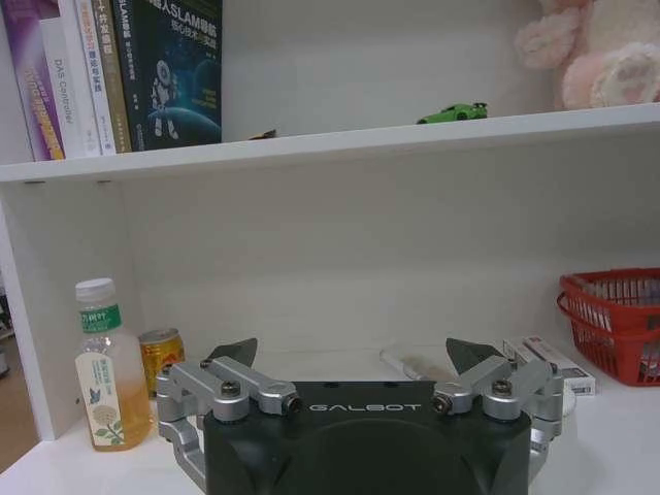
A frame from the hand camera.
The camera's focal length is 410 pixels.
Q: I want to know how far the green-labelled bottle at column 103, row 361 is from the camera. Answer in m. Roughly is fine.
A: approximately 0.46 m
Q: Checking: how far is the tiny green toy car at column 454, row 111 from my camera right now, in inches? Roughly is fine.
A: approximately 18 in
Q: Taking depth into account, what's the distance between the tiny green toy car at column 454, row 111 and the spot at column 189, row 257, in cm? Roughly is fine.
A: approximately 49 cm
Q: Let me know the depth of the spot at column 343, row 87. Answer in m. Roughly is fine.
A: approximately 0.64 m
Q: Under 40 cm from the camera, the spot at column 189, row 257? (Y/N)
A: N
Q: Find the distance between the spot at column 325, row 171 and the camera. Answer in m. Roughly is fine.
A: approximately 0.66 m
